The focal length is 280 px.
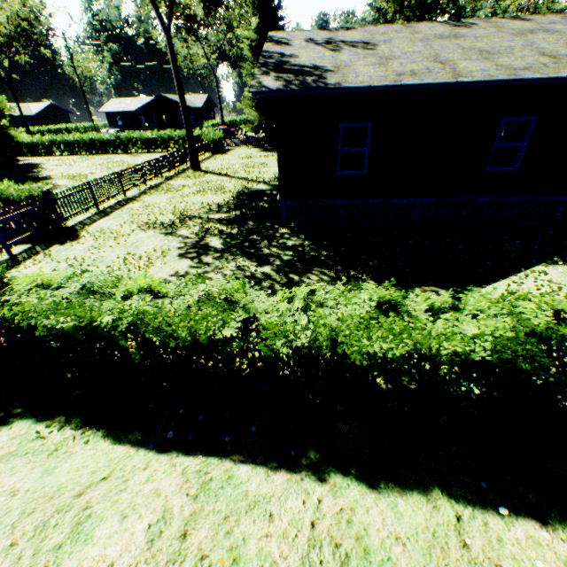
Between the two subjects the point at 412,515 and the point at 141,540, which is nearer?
the point at 141,540

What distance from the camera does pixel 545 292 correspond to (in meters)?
3.88

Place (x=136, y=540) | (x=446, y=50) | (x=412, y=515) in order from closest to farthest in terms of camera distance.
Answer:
(x=136, y=540) < (x=412, y=515) < (x=446, y=50)

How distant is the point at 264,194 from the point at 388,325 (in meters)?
13.4

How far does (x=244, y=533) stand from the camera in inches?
107

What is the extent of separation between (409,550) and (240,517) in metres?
1.75

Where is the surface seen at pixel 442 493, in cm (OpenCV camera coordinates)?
(192, 253, 341)

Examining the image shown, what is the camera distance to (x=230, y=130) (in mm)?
43688

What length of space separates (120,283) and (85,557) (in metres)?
3.49

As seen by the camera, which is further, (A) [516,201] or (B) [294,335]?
(A) [516,201]

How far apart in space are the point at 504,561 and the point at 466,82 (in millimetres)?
9601

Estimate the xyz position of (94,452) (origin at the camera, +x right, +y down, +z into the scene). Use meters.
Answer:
(-2.48, 2.22, 3.72)

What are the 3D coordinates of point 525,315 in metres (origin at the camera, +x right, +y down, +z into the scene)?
(3.05, 0.41, 3.57)

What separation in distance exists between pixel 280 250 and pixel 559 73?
8.72 metres

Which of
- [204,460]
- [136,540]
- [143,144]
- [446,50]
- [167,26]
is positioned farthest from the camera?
[143,144]

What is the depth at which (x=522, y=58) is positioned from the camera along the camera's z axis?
8.18m

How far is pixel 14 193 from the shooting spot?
10781 mm

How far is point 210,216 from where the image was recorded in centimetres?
1279

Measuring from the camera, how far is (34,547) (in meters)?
2.40

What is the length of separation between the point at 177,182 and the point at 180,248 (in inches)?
439

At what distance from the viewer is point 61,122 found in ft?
226

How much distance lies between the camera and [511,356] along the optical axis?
10.8 feet

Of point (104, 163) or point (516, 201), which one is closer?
point (516, 201)
